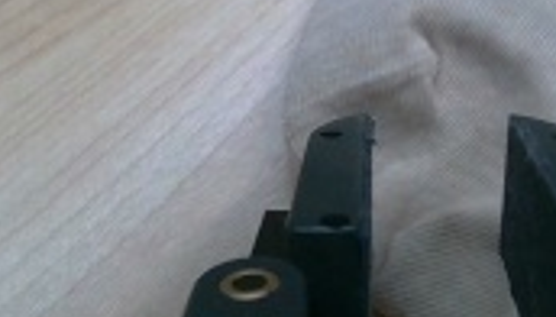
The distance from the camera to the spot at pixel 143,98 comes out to 5.2 inches.
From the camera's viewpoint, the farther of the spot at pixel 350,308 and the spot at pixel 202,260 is the spot at pixel 202,260.
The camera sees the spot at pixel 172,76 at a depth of 5.3 inches.
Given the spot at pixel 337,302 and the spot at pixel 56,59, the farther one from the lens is the spot at pixel 56,59.
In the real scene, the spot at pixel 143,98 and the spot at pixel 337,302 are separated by 2.8 inches, point to point.
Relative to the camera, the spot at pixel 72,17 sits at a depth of 5.5 inches.
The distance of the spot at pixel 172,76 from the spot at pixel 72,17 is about 0.9 inches.
